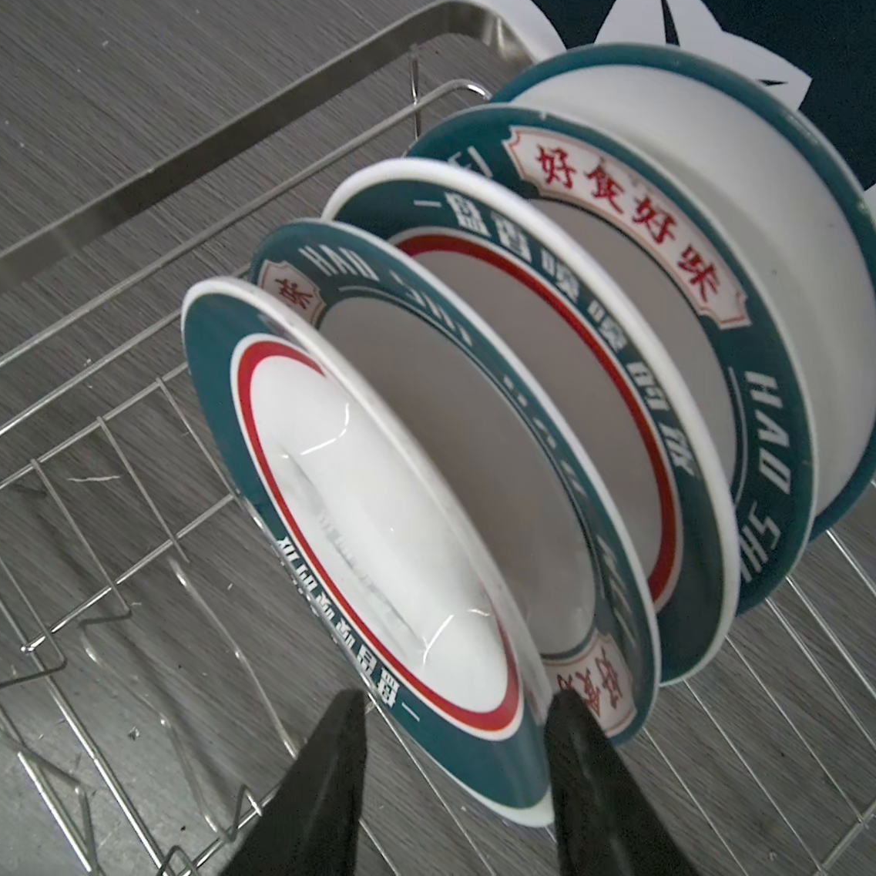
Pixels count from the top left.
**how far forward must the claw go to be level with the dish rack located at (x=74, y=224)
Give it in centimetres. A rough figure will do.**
23 cm

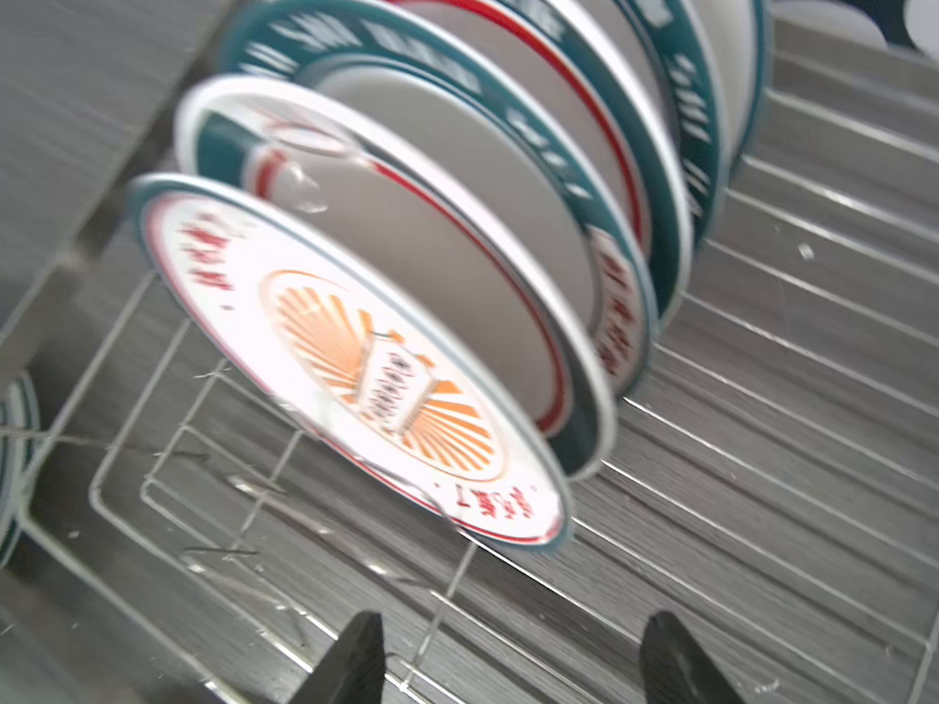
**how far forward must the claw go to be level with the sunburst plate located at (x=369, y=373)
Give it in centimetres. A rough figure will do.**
9 cm

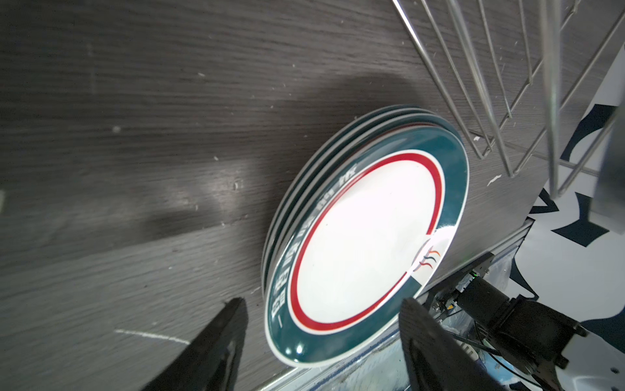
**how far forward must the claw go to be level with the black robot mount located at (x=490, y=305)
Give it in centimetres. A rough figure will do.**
17 cm

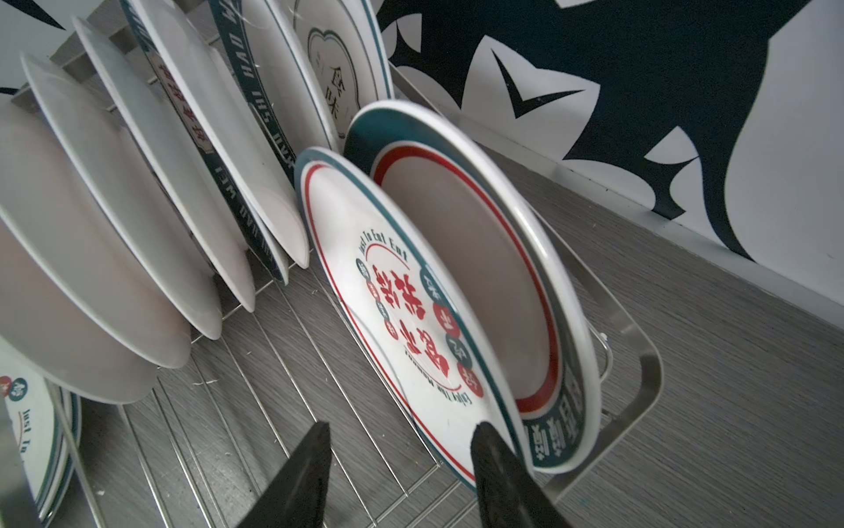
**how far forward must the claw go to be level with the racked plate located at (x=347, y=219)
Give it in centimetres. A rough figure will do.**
11 cm

